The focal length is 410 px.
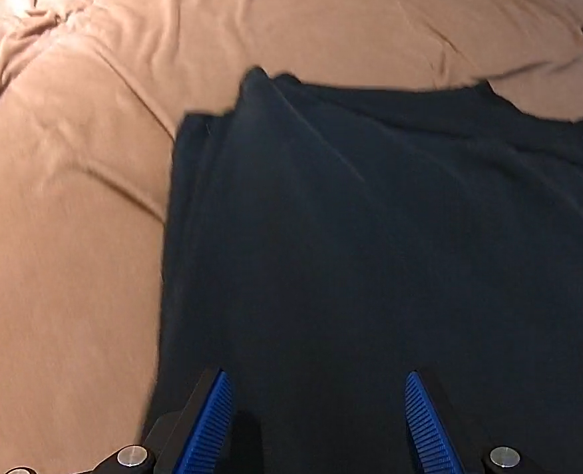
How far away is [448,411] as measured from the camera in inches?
3.40

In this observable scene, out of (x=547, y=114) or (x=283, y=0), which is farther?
(x=283, y=0)

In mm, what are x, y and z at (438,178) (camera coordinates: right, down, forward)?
(86, -35, 227)

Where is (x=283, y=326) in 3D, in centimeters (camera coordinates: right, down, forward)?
(-0.3, 3.6, 16.1)

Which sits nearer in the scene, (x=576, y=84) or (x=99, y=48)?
(x=99, y=48)

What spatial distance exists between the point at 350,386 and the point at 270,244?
0.234 feet

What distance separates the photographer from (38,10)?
360 mm

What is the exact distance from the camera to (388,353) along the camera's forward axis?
0.156m

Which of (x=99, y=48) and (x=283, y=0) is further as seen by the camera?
(x=283, y=0)

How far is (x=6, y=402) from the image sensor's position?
0.133 metres

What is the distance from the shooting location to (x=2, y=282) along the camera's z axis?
0.550 ft

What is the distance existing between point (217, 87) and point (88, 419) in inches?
9.35

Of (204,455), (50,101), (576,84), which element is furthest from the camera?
(576,84)

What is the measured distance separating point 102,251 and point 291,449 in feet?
0.425

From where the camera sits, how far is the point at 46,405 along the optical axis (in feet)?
0.447

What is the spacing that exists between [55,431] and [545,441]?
0.671 feet

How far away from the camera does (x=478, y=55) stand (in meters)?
0.369

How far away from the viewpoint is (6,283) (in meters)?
0.168

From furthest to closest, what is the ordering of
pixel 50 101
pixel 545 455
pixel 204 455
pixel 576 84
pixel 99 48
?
1. pixel 576 84
2. pixel 99 48
3. pixel 50 101
4. pixel 545 455
5. pixel 204 455

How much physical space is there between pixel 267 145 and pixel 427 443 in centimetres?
17.4

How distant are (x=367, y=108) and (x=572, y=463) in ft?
0.806

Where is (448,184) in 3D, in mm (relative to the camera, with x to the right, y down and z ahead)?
(91, -32, 224)

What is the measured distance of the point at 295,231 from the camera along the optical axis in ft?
0.613
